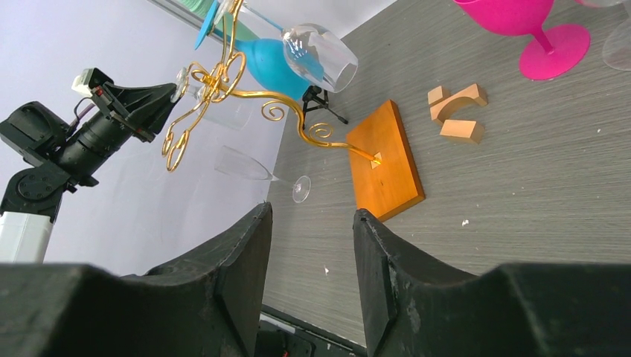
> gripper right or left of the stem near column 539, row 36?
Left.
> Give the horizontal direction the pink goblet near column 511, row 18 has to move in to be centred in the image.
Left.
